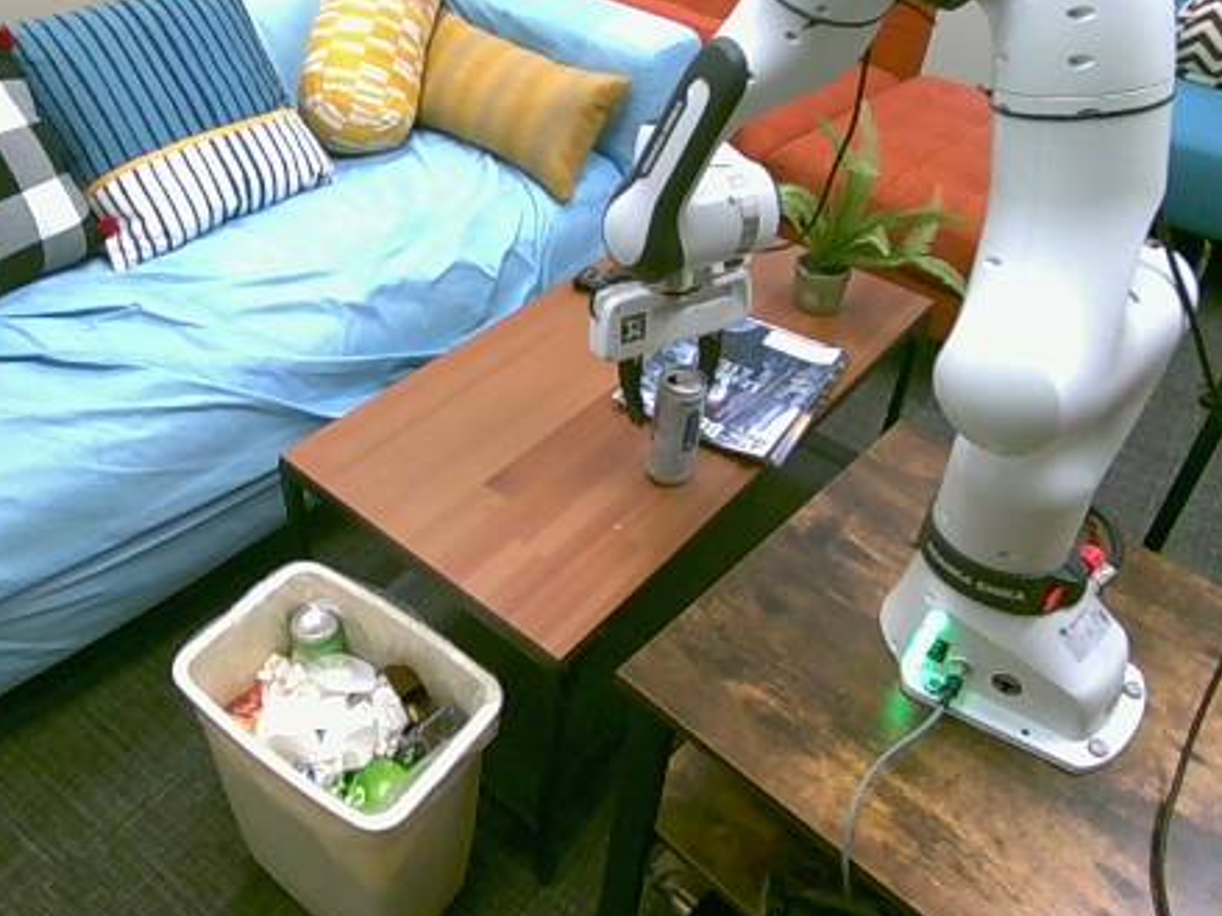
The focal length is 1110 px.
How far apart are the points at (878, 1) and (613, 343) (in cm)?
45.5
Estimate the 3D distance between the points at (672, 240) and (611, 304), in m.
0.169
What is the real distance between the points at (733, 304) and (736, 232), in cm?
20.9
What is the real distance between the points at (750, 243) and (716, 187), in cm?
6.4
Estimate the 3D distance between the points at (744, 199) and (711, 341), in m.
0.249
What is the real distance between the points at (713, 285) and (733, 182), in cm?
17.8
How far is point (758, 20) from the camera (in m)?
0.890
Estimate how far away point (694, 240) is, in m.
1.021
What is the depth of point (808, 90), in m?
0.911
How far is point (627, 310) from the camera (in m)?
1.168
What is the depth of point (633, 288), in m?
1.179
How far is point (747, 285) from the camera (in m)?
1.229
